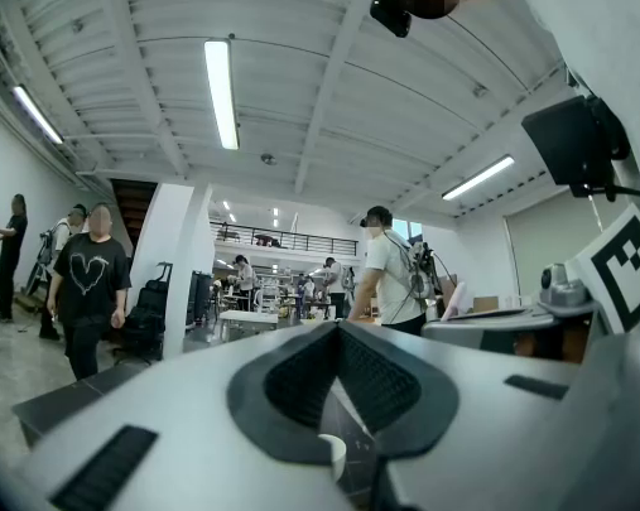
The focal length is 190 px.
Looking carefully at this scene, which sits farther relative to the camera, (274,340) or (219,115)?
(219,115)

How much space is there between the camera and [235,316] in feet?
7.105

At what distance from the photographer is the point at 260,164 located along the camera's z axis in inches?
92.49

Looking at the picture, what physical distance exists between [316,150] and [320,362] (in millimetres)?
2339

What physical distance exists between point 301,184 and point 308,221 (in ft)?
3.341

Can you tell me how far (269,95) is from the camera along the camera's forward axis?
1.333 m

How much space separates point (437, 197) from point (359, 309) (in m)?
2.715

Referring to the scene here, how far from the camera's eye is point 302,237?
3.628 m

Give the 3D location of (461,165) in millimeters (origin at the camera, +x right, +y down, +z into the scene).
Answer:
(1852, -1142, 1929)

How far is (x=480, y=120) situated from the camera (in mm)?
1238

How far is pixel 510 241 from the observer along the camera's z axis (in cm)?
241.2

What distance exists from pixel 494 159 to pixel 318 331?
3.019 metres

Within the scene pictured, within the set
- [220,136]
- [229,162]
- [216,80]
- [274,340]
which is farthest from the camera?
[229,162]

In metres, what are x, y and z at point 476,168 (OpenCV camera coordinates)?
(2.120, -1.137, 1.917)

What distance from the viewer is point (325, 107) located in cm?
135.9

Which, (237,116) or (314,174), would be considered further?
(314,174)

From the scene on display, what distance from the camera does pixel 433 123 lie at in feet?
4.689

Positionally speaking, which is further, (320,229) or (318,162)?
(320,229)

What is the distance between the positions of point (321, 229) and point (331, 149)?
67.34 inches

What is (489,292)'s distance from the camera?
8.809 ft

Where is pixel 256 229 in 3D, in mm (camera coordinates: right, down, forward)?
(-1226, -496, 3592)

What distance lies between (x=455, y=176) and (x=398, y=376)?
3.030m

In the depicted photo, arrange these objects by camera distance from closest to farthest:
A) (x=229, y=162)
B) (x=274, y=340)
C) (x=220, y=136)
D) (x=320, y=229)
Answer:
(x=274, y=340)
(x=220, y=136)
(x=229, y=162)
(x=320, y=229)
